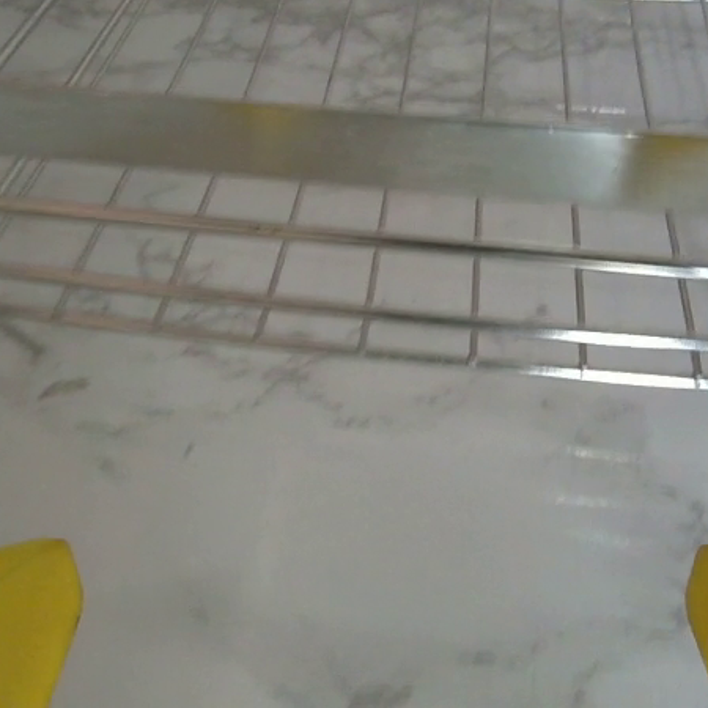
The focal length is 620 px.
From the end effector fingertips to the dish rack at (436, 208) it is 167 mm.
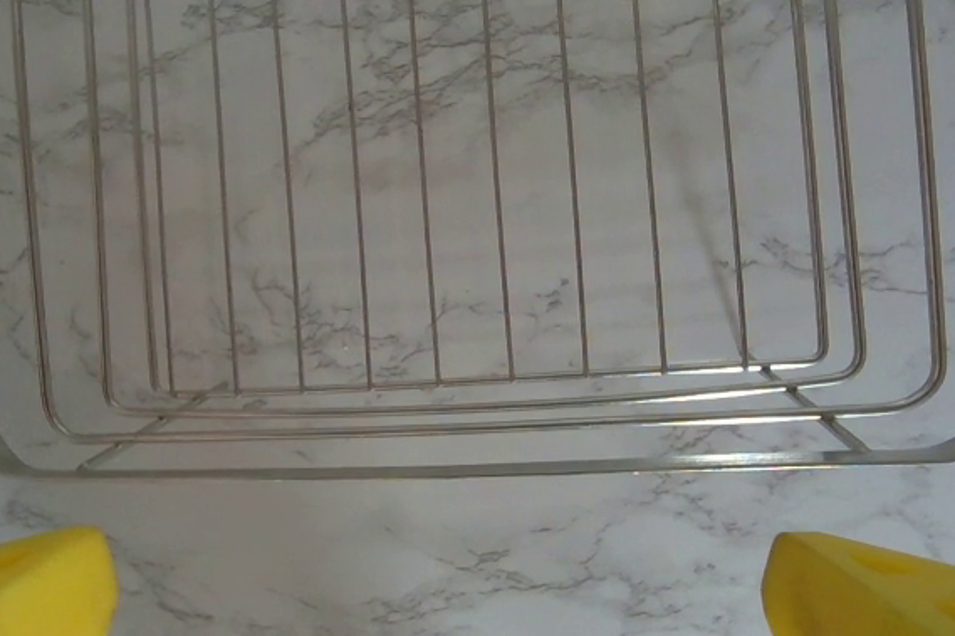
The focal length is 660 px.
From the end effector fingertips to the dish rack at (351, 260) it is 225 mm.
